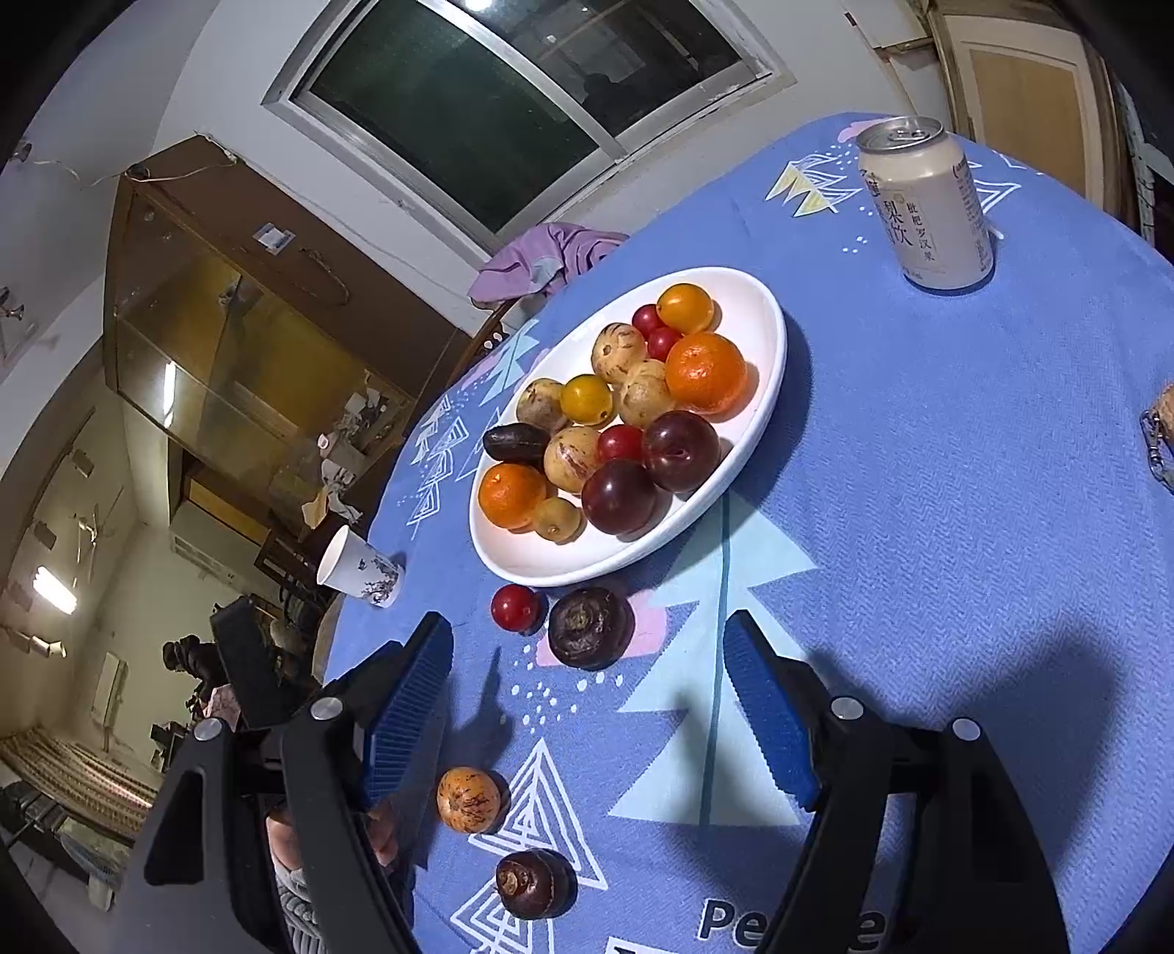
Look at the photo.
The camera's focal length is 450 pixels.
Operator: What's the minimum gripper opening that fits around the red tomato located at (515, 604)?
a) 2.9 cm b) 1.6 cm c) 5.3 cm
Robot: a) 2.9 cm
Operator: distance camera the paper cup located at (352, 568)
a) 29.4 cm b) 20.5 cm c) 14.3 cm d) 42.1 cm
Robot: d) 42.1 cm
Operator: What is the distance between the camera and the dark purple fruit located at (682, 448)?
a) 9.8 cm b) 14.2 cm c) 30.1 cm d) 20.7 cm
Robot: d) 20.7 cm
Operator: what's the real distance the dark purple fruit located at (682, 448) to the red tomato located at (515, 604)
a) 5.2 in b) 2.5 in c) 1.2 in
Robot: a) 5.2 in
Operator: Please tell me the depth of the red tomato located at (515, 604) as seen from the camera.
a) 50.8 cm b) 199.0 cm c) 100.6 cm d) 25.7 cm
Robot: d) 25.7 cm
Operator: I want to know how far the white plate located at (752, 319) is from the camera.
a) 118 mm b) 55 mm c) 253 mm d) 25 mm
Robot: c) 253 mm
